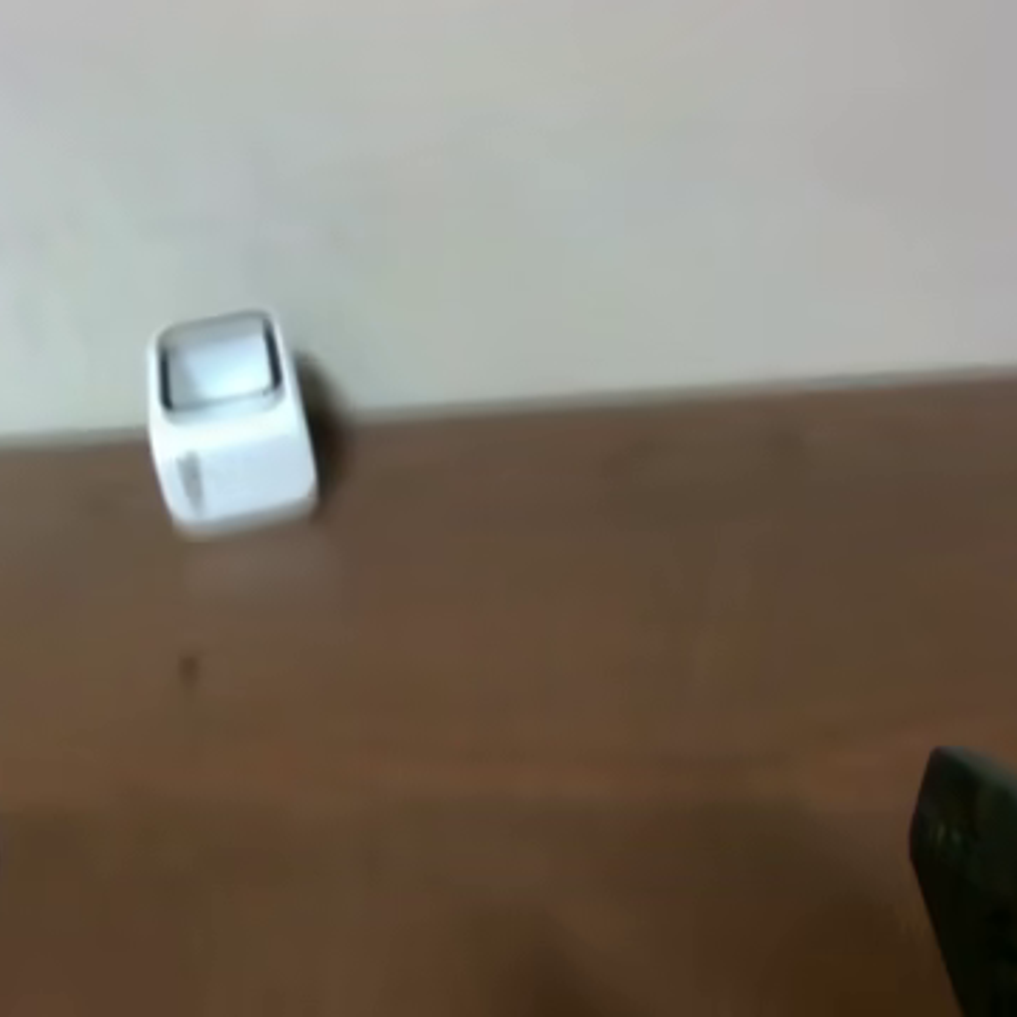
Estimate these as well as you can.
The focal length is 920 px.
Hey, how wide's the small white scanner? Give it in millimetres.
86 mm
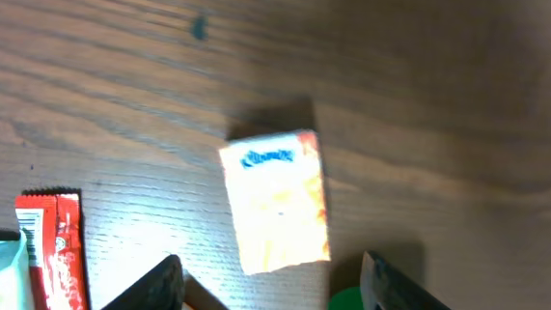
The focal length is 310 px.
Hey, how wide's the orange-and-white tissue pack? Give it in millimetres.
50 mm
